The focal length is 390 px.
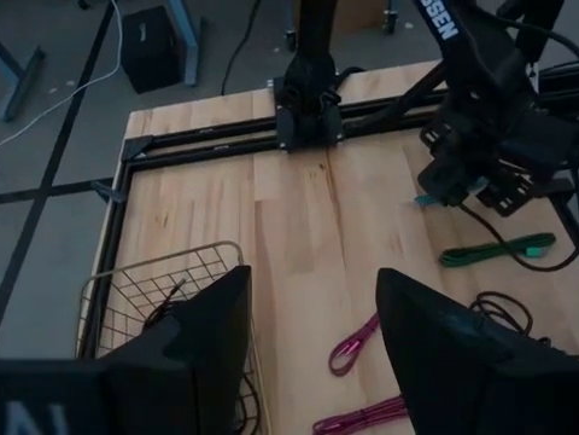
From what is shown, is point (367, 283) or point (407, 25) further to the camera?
point (407, 25)

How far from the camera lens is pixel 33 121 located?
2.426 meters

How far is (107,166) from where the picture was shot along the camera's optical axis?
2.095m

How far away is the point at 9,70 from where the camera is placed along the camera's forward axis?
2.564m

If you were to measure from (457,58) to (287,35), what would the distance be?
7.378ft

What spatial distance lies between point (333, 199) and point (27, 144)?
2355 mm

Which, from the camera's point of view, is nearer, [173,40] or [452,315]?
[452,315]

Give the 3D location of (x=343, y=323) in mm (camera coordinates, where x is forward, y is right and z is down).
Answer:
(555, 76, 150)

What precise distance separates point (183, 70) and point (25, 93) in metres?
1.157

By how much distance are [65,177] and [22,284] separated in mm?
635

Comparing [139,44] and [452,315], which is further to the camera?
[139,44]

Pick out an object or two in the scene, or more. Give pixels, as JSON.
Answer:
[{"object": "magenta cables", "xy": [355, 352]}, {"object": "wire basket", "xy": [157, 268]}]

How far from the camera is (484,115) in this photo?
17.41 inches

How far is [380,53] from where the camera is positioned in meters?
2.289

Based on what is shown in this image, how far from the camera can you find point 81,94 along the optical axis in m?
2.508

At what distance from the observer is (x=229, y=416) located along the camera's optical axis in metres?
0.082

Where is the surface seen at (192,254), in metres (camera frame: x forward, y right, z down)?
(0.659, -0.164, 0.062)

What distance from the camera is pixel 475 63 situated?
414mm
